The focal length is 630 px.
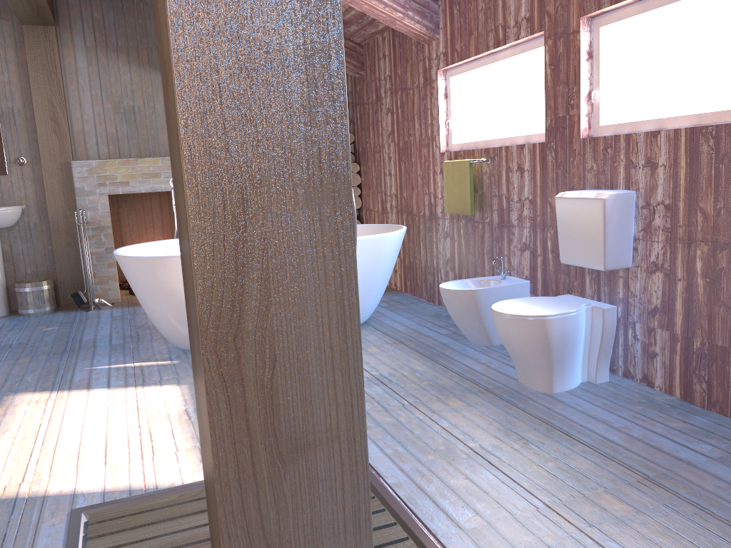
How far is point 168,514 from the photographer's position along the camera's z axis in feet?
6.71

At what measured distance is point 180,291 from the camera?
12.1ft

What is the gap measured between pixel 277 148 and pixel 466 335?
297 cm

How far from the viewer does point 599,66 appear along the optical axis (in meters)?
3.11

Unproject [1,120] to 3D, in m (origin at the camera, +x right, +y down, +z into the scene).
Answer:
(-3.18, -1.34, 5.52)

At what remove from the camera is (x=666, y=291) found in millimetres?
2783

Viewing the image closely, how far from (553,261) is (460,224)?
3.48 feet

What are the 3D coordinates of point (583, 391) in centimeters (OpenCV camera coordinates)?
(101, 54, 294)

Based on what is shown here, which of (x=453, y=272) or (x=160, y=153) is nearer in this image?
(x=453, y=272)

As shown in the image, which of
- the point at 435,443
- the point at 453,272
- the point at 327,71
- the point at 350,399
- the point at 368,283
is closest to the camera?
the point at 327,71

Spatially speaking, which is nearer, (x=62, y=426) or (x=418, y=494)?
(x=418, y=494)

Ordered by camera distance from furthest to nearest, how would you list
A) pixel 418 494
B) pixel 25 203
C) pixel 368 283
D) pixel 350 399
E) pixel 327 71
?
pixel 25 203 → pixel 368 283 → pixel 418 494 → pixel 350 399 → pixel 327 71

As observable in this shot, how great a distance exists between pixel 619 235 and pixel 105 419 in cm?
252

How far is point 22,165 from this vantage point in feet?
18.4

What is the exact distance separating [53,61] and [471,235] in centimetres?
398

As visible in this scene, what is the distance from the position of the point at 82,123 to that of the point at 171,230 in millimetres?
1795

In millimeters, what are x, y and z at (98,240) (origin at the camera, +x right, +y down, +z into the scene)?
(-2414, -301, 5732)

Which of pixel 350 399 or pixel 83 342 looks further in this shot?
pixel 83 342

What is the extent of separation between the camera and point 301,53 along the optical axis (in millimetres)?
946

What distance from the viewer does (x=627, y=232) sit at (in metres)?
2.91

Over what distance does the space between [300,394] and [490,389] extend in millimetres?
2156

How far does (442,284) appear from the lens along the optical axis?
12.5 feet

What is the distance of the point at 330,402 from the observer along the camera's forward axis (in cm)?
104
